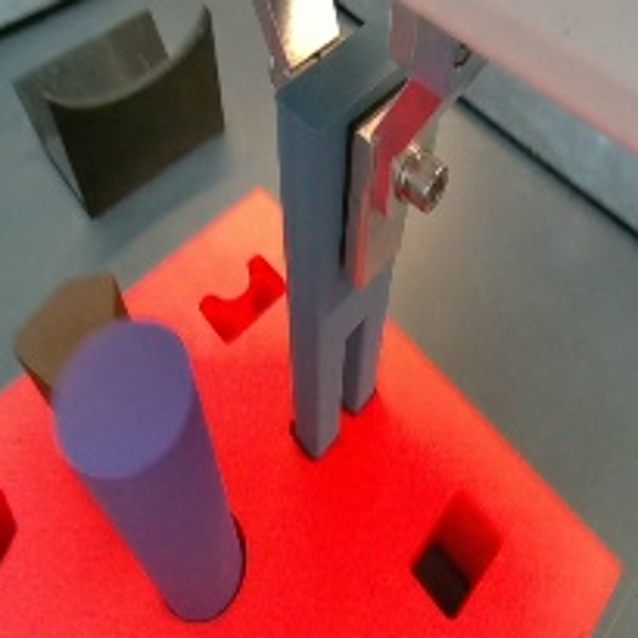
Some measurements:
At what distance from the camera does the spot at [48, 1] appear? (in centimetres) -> 46.9
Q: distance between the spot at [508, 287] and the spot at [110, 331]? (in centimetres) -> 27.0
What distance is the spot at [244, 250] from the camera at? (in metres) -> 0.269
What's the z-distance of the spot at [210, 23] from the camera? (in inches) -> 13.6
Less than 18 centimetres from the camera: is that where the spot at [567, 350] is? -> no
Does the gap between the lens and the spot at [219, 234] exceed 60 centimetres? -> no
